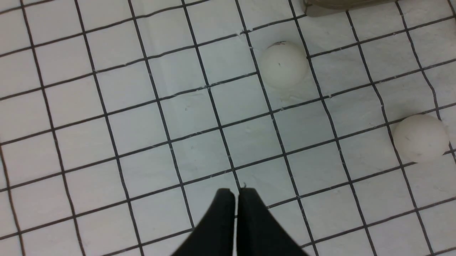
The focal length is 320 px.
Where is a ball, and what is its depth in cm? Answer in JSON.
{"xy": [420, 137], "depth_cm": 25.2}
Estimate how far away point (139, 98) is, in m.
0.288
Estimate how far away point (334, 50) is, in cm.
29.6
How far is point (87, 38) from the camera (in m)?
0.294
